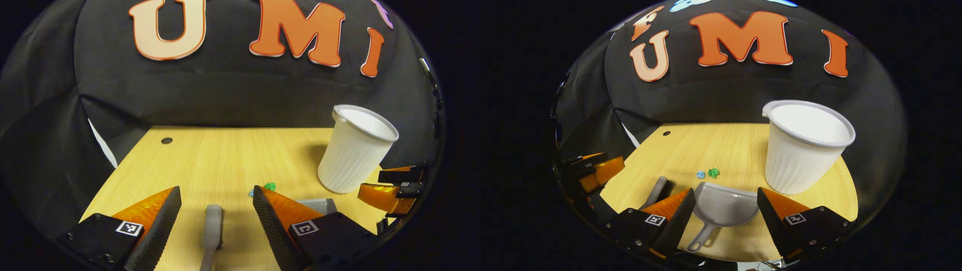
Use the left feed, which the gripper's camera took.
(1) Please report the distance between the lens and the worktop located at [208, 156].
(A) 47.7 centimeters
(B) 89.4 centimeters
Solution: (A) 47.7 centimeters
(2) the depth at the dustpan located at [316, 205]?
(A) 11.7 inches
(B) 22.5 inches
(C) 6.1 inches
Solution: (A) 11.7 inches
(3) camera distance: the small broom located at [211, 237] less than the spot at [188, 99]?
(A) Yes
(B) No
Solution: (A) Yes
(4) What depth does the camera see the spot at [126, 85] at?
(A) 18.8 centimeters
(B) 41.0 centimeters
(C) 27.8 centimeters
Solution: (B) 41.0 centimeters
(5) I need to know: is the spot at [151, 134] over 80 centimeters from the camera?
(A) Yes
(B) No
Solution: (B) No
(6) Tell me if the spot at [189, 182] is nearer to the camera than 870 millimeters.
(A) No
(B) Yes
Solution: (B) Yes
